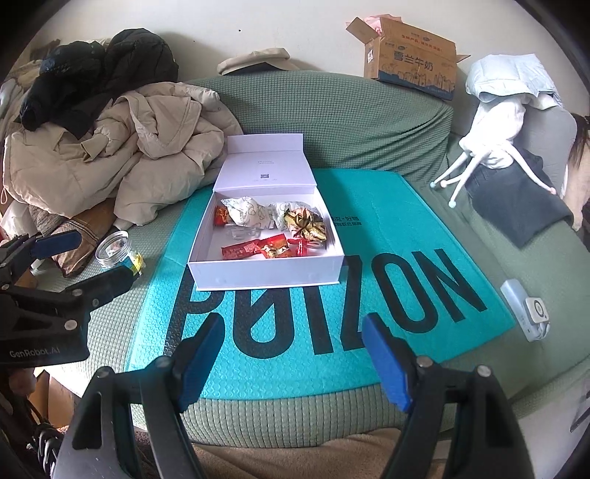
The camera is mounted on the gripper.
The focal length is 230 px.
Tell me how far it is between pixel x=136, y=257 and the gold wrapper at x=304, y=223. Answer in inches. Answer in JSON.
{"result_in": 11.7}
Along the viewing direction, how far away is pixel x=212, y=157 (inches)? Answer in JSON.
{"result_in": 21.1}
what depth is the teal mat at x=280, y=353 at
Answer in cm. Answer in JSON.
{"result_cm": 26.0}
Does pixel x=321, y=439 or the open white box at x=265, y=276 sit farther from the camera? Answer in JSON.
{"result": "open white box at x=265, y=276"}
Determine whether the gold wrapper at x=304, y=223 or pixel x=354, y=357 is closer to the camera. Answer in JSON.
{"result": "pixel x=354, y=357"}
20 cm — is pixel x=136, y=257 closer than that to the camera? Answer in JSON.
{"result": false}
